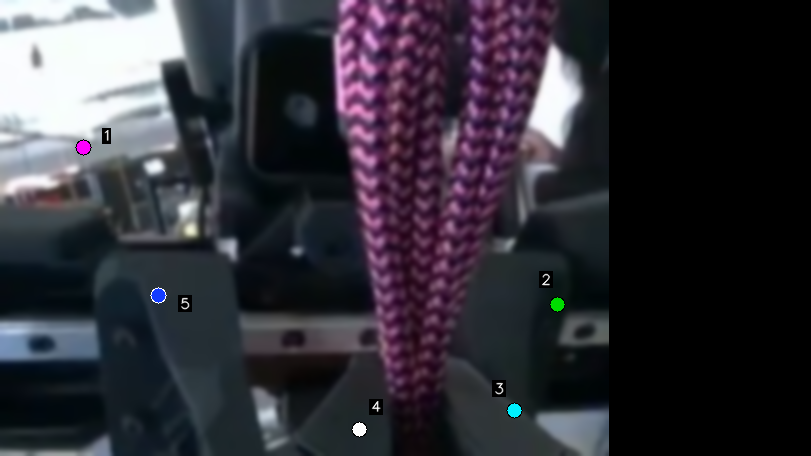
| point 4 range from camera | 3.0 inches |
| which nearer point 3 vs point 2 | point 3 |
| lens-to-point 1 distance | 199.6 inches |
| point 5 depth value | 6.0 inches |
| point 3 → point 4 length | 0.8 inches |
